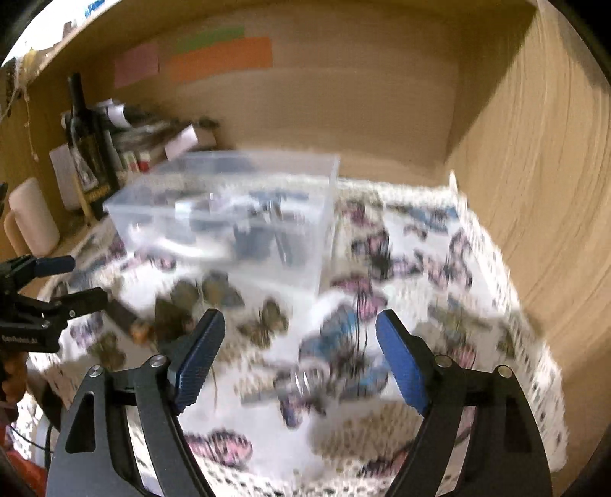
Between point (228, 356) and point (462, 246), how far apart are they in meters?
0.297

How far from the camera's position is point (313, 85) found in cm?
31.5

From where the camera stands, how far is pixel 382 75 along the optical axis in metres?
0.281

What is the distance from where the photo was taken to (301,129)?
370 millimetres

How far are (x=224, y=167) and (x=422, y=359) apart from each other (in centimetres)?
34.7

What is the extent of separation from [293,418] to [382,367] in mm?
69

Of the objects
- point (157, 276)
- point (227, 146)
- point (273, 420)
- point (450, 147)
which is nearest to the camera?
point (273, 420)

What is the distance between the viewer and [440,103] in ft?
0.931

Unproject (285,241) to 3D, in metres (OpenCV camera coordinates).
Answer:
(-0.011, -0.009, 0.178)

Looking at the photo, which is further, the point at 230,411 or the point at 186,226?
the point at 186,226

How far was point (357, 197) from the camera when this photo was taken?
340mm

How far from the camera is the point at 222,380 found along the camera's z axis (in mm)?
148

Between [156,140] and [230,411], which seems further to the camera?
[156,140]

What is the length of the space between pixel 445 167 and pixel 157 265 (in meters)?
0.470

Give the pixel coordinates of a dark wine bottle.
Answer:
(82, 130)

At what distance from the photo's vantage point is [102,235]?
0.280m

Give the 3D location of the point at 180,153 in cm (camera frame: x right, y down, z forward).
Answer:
(-20.6, -17.3, 34.4)

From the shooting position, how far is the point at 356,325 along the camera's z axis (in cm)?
18.4
